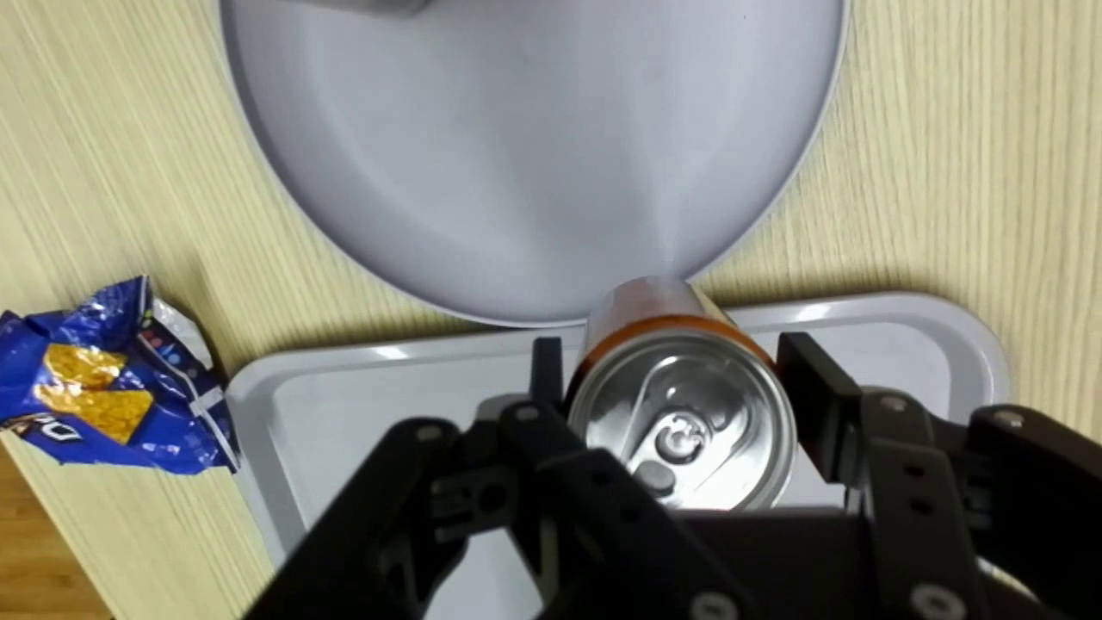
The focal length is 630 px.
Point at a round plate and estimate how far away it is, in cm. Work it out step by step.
Position in the image: (534, 151)
Edge pixels: (270, 163), (798, 163)
Apparent span = 798 - 270 = 528 px
Real span ≈ 24.3 cm
Distance = focal length × real span / apparent span = 630 × 24.3 / 528 = 29.0 cm
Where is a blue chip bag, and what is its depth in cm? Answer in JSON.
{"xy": [113, 401], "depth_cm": 31.3}
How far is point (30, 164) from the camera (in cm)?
33.0
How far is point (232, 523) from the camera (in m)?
0.411
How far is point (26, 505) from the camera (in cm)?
144.7
